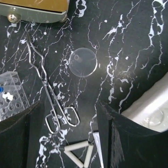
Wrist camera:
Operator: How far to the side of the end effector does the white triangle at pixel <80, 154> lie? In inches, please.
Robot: I'd say 0.6 in to the right.
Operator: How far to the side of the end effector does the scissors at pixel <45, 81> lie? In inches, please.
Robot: I'd say 2.5 in to the left.
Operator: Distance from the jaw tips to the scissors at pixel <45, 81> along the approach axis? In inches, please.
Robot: About 5.8 in, forward only.
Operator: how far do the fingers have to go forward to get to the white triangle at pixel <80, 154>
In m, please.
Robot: Estimated 0.020 m.
